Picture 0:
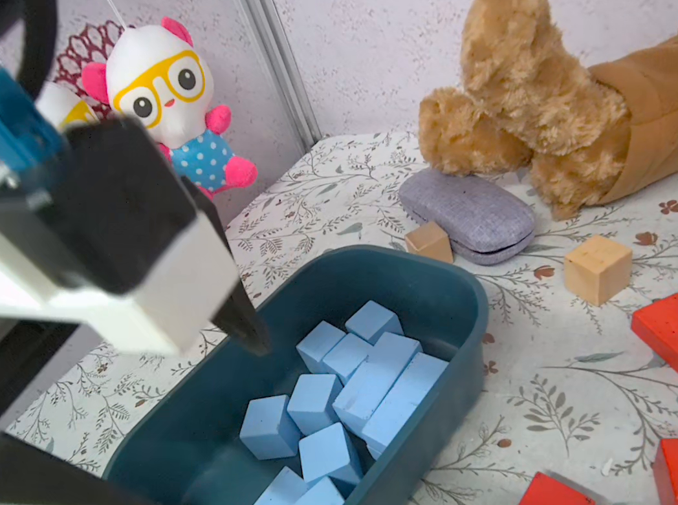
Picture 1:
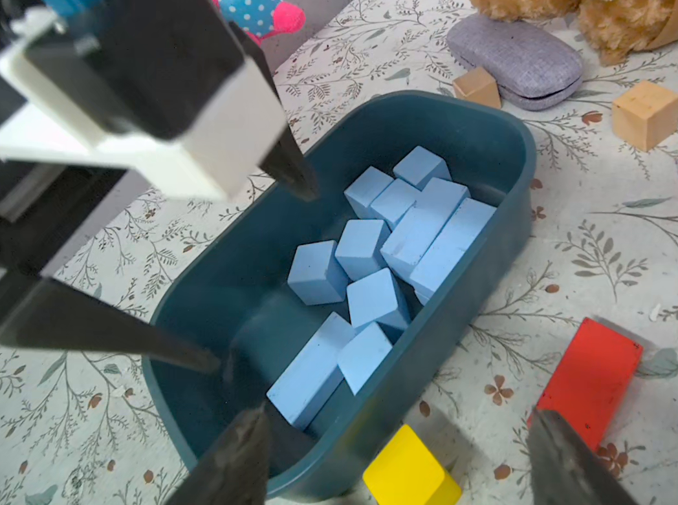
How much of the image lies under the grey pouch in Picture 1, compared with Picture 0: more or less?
More
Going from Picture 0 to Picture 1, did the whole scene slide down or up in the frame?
Up
